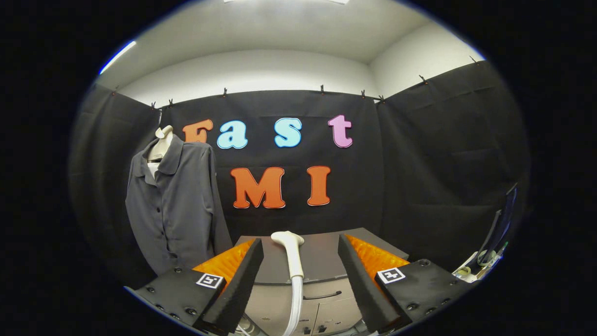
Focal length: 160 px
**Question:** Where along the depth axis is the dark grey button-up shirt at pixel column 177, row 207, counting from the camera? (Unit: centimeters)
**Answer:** approximately 36 centimeters

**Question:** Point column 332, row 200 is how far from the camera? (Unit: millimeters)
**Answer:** approximately 1104 millimeters

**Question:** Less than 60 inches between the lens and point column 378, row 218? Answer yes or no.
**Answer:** yes

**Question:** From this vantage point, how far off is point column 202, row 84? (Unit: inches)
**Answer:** approximately 44 inches

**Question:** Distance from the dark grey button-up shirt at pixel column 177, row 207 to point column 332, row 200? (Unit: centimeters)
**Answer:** approximately 98 centimeters

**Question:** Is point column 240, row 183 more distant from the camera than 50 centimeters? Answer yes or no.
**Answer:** yes

